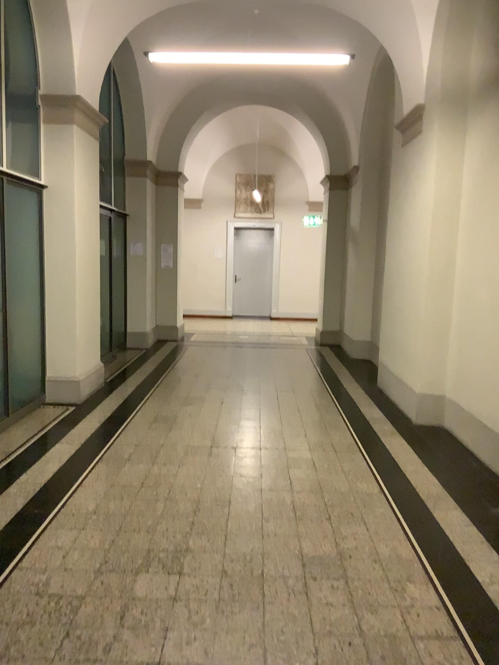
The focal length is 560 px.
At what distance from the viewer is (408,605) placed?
2.48 meters

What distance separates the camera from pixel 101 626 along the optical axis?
2.28m

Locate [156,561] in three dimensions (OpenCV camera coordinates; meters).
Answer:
(-0.46, 1.18, 2.78)

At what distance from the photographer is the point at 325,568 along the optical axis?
2750 mm

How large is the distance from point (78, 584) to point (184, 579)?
489 millimetres

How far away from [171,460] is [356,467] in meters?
1.36

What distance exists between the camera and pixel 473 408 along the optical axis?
462cm

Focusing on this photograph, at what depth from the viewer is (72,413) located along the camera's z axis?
4.97 m

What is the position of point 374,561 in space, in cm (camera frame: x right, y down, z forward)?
(64, 121, 284)

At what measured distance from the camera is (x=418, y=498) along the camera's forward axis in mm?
3582

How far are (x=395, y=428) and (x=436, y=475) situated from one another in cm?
96

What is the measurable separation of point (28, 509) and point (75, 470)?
583 millimetres

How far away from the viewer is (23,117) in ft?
16.0

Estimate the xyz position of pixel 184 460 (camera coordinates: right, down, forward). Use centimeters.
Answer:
(-47, 100, 412)

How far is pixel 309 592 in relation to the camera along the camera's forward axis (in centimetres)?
256

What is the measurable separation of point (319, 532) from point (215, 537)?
582mm

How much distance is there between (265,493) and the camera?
3.58 metres
